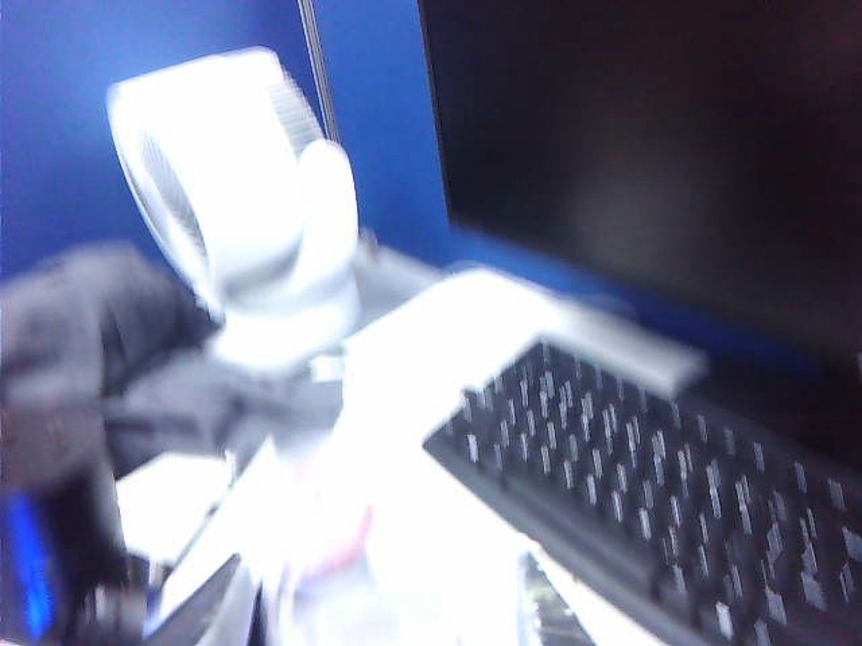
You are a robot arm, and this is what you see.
(1) I want to know the distance between the gripper fingertips and the keyboard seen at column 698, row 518.
Solution: Around 32.5 centimetres to the keyboard.
